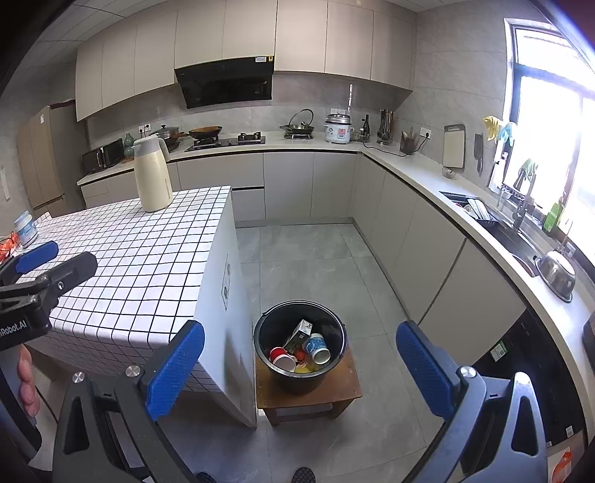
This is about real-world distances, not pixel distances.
Report the point-to-point distance between the spot at x=430, y=280 and the spot at x=342, y=205. Answer in a sentence. -> The Euclidean distance from the spot at x=430, y=280 to the spot at x=342, y=205 measures 126.3 centimeters.
Report the point-to-point distance between the spot at x=446, y=335 and the spot at x=399, y=89. Answer in a sentence. -> The Euclidean distance from the spot at x=446, y=335 to the spot at x=399, y=89 measures 231.3 centimeters.
Report the point-to-point distance between the spot at x=196, y=315 and the spot at x=256, y=197. Answer in a sentence. -> The Euclidean distance from the spot at x=196, y=315 to the spot at x=256, y=197 measures 176.7 centimeters.
Find the distance between the spot at x=342, y=205 and the camera. Answer in a sentence. -> The spot at x=342, y=205 lies at roughly 217.0 centimeters from the camera.
I'd like the distance from the camera to the spot at x=430, y=280. Answer in a sentence. -> The spot at x=430, y=280 appears at a camera distance of 112.1 centimeters.
Give the depth of the spot at x=399, y=89 relative to the camera. Answer in a sentence. -> The spot at x=399, y=89 appears at a camera distance of 174.2 centimeters.
